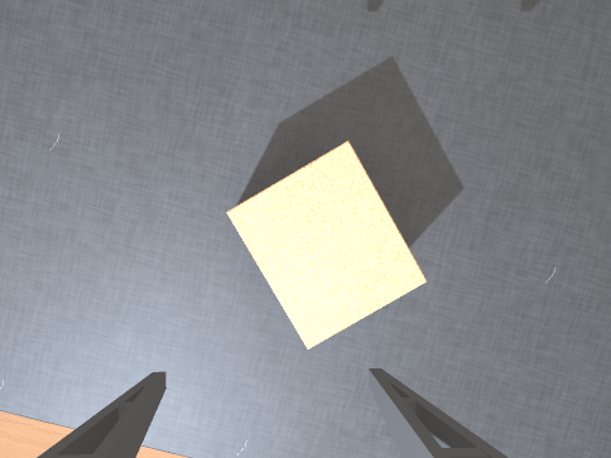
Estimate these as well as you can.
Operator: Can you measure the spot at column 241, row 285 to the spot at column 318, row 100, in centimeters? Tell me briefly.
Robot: Approximately 14 centimeters.
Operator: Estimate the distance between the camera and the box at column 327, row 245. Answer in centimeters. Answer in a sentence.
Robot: The box at column 327, row 245 sits about 27 centimeters away.
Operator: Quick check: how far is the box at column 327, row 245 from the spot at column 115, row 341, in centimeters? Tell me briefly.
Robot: 18 centimeters
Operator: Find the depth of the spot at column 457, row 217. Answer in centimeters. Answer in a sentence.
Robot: It's roughly 35 centimeters from the lens.
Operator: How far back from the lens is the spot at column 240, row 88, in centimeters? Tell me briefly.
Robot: 33 centimeters or so.
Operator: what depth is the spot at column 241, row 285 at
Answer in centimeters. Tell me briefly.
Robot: Close to 34 centimeters.
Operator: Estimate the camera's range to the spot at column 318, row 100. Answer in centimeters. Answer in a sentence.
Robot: That's 34 centimeters.
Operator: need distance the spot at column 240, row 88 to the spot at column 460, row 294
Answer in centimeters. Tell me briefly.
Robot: Around 22 centimeters, point to point.
